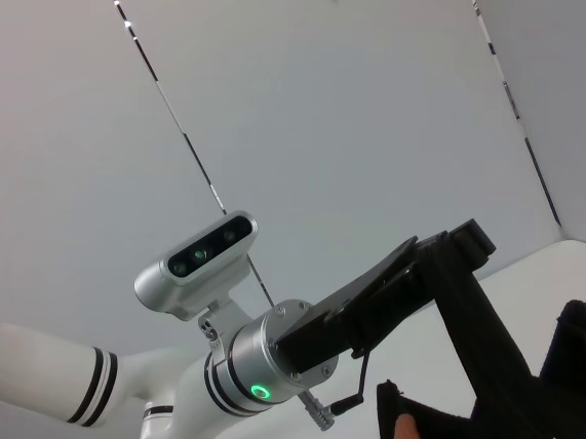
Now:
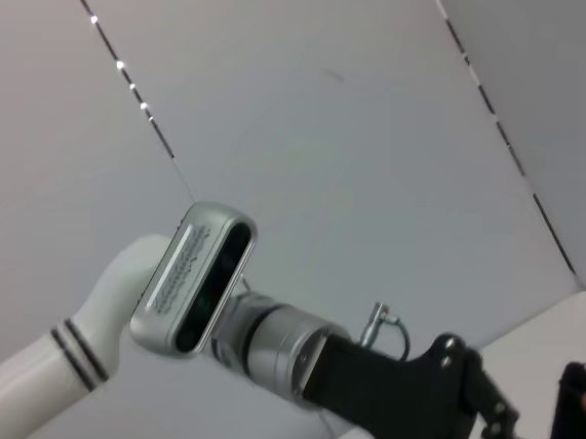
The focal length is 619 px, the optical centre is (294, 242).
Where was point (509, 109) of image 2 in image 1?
[512, 46]
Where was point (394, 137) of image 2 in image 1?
[390, 68]
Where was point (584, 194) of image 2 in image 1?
[579, 141]
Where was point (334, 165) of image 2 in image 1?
[324, 93]
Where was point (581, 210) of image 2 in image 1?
[574, 158]
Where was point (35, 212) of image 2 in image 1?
[6, 121]
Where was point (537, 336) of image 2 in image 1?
[515, 283]
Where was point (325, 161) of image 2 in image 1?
[316, 88]
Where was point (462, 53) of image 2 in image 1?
out of view
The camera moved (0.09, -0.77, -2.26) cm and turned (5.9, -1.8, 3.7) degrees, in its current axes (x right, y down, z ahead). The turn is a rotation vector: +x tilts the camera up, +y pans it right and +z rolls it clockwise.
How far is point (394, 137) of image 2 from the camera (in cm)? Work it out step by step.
Same point in image 1: (390, 68)
Lens distortion: small
Corrected for the turn = (390, 68) rotated by (-5.9, 1.8, -3.7) degrees = (398, 128)
Shift in y = 128 - 137 = -9 px, too small to triangulate
Estimated depth ≈ 84.0 cm
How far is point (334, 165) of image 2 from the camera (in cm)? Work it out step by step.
Same point in image 1: (324, 93)
Lens distortion: small
Corrected for the turn = (324, 93) rotated by (-5.9, 1.8, -3.7) degrees = (335, 157)
Shift in y = 157 - 165 = -8 px, too small to triangulate
Estimated depth ≈ 83.4 cm
